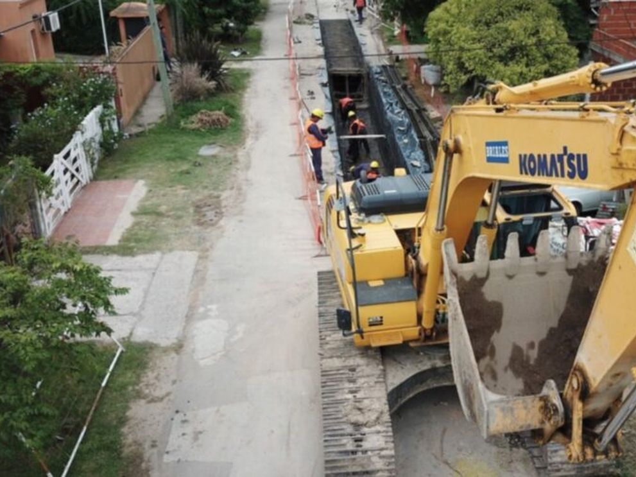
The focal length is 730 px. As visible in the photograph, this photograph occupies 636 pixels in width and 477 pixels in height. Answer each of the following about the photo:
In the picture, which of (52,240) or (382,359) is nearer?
(382,359)

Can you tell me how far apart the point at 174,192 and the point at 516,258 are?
9930 mm

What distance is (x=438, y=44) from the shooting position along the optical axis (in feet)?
59.0

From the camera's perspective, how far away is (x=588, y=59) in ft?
57.5

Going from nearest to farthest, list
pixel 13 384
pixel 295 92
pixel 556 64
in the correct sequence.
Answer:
pixel 13 384 → pixel 556 64 → pixel 295 92

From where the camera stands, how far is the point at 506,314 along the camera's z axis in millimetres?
6025

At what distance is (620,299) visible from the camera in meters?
3.99

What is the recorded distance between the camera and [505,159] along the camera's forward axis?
16.5ft

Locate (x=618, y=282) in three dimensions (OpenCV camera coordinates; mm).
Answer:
(1699, 247, 3997)

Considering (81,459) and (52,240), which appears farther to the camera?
(52,240)

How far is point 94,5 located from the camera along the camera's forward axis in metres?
26.5

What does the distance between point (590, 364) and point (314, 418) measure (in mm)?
4075

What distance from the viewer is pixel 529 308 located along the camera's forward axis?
607 centimetres

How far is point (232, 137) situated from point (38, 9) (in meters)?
5.99

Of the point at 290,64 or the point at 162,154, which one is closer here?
the point at 162,154

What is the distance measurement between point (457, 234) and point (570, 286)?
42.6 inches

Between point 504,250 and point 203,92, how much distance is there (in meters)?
14.5

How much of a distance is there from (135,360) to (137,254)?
10.8 feet

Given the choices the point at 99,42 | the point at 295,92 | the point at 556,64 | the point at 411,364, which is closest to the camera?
the point at 411,364

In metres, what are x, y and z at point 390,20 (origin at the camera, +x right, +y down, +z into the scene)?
(2.24, -6.74, 22.32)

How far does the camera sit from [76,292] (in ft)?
23.4

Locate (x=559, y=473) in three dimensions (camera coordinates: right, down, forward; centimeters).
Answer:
(218, 212, 643)

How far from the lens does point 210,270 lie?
450 inches
